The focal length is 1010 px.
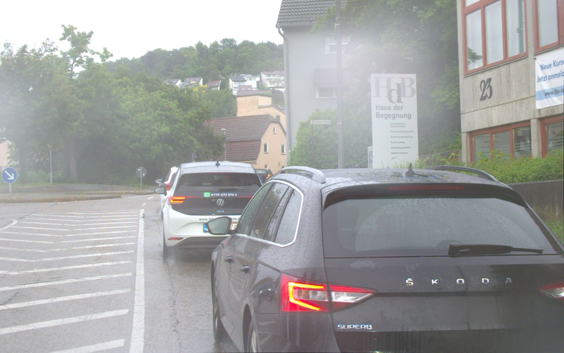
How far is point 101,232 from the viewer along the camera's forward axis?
2178 cm

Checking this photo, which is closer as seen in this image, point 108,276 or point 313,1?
point 108,276

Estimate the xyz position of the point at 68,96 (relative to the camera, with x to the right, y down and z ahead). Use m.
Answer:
(-11.81, -4.22, 56.08)

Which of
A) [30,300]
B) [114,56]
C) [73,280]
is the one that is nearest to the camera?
[30,300]

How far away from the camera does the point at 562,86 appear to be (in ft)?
72.9

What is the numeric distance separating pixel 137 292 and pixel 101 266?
10.7 ft

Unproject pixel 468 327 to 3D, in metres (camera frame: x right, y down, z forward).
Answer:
(0.83, 0.68, 4.43)

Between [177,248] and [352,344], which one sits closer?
[352,344]

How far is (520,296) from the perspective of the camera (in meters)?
4.45

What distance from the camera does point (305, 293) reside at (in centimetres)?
457

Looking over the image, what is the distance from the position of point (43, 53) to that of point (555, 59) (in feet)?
130

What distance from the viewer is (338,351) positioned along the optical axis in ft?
14.5

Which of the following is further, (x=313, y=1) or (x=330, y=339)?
(x=313, y=1)

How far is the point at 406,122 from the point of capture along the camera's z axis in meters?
28.0

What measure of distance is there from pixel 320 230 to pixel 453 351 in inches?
31.2

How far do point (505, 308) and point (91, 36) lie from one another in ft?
211

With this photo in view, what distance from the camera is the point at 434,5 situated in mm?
29734

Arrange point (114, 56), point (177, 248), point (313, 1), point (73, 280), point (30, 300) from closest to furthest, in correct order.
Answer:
point (30, 300)
point (73, 280)
point (177, 248)
point (313, 1)
point (114, 56)

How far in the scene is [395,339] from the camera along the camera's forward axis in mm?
4410

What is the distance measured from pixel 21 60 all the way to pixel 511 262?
53.8m

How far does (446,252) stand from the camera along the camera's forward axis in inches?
178

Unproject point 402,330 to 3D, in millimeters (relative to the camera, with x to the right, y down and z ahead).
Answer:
(539, 688, 4422)

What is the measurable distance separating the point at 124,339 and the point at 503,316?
16.2 ft
